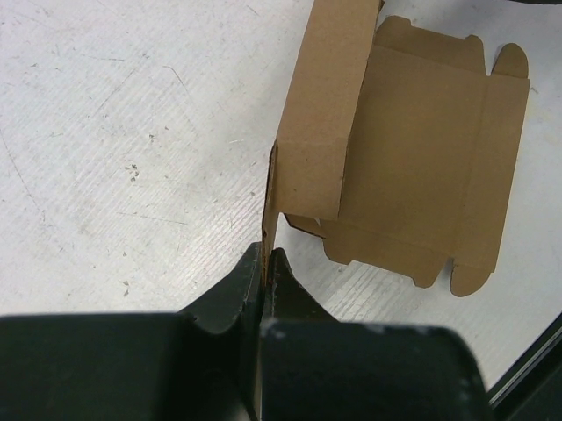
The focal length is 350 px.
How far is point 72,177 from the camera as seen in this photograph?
23.5 centimetres

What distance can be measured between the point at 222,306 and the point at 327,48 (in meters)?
0.10

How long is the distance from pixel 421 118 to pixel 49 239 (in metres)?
0.26

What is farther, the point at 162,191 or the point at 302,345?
the point at 162,191

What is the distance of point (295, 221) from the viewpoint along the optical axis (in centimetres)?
22.1

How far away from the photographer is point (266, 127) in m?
0.23

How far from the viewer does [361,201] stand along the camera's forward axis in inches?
8.40

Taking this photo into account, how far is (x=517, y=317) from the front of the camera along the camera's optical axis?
21.2 centimetres

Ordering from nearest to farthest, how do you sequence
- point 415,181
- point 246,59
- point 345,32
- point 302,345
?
1. point 302,345
2. point 345,32
3. point 415,181
4. point 246,59

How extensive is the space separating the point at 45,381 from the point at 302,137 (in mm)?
104

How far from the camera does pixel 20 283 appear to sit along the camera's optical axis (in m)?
0.23

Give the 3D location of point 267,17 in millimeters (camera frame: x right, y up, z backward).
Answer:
(-8, 133, -231)

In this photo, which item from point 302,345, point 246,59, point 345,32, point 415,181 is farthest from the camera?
point 246,59

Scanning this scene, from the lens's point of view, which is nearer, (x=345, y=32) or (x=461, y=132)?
(x=345, y=32)

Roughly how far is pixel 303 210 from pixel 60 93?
0.21 meters

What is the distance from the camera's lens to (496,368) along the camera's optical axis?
0.694 ft

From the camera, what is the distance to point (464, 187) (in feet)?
0.68

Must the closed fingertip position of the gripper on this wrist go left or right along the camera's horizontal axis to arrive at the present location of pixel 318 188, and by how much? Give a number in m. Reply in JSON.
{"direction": "right", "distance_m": 0.019}

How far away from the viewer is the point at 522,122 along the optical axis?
210 mm

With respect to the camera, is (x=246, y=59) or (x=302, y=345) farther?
(x=246, y=59)

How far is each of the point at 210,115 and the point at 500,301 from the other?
22.1 cm

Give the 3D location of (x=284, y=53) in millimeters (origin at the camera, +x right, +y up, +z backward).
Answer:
(3, 107, -229)

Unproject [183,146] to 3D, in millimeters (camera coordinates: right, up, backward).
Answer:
(-64, 46, -231)

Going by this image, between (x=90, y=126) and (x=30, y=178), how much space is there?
0.06 metres

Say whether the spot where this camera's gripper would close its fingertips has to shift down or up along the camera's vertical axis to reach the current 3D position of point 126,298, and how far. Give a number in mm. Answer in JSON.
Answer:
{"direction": "down", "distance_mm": 39}

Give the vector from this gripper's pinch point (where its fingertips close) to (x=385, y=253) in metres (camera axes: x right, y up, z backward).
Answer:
(0.071, -0.007, -0.064)

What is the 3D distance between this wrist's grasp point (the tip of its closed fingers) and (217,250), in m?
0.09
